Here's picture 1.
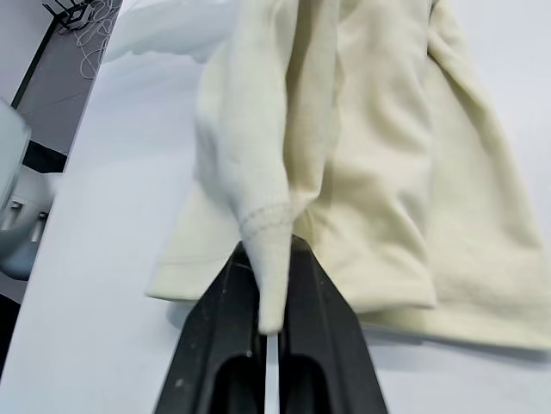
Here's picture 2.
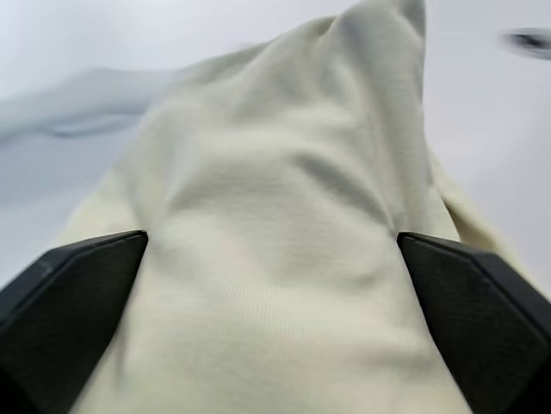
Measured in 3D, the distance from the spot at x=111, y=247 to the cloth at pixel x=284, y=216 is 2.0 inches.
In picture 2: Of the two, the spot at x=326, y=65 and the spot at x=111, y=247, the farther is the spot at x=326, y=65.
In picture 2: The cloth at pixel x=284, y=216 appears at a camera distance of 3.1 inches.
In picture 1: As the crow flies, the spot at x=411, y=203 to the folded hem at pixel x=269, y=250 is 3.0 inches.
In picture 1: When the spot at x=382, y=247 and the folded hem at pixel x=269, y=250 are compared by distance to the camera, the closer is the folded hem at pixel x=269, y=250.
